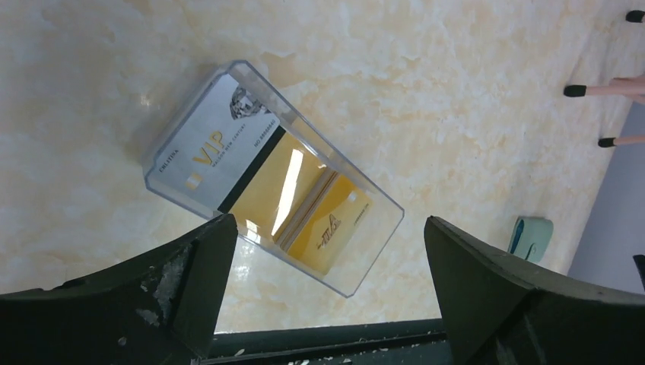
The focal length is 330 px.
Q1. Need the left-right offset of the credit cards at pixel (304,199) wrt the fingertips. In inches, please. Digits only. Positive means left.
A1. 0.8

Q2. How far forward of the tool tip is the credit cards at pixel (304,199), along the tool axis? In inches, please. Digits only.
A2. 3.7

